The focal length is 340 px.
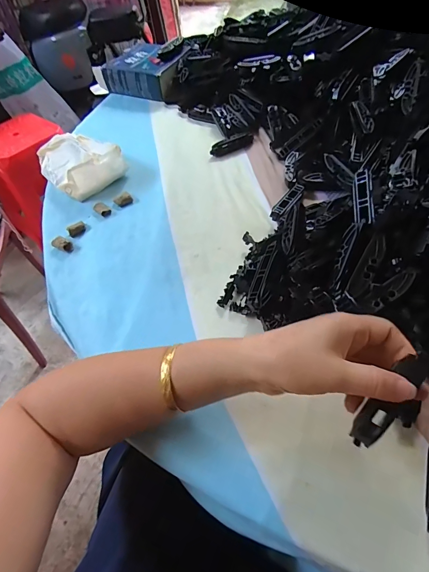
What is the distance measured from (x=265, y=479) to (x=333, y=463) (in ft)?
0.185

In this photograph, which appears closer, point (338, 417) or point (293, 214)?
point (338, 417)

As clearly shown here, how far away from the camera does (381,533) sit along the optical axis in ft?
0.814

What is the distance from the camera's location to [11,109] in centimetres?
204.5

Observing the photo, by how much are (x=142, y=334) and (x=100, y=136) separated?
0.421m

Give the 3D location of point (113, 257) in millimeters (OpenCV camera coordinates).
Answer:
(-128, -37, 433)

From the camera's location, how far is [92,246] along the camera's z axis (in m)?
0.454

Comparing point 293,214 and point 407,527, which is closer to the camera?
point 407,527

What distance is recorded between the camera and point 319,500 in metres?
0.262

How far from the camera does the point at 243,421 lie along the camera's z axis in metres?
0.300

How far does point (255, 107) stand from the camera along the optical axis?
58.8 cm

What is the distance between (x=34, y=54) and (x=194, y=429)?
8.545ft

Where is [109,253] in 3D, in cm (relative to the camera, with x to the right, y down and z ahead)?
(-13.5, -4.2, 43.8)

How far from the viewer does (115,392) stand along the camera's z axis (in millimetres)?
272

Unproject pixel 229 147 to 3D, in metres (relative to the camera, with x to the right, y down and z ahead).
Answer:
(0.025, -0.228, 0.560)

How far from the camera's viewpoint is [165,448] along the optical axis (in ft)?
0.992

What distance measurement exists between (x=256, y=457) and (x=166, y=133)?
1.786 feet

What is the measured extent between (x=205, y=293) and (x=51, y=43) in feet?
7.990

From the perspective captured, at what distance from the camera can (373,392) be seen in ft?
0.698

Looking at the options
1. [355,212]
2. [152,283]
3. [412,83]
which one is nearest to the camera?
[355,212]

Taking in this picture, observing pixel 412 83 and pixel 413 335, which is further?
pixel 412 83

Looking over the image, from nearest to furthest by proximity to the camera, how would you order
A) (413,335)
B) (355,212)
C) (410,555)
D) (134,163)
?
(410,555) < (413,335) < (355,212) < (134,163)

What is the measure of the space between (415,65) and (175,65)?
0.442m
